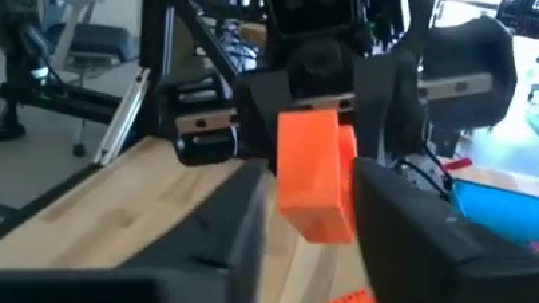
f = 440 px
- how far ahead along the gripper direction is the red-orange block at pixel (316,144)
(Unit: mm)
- 21 mm
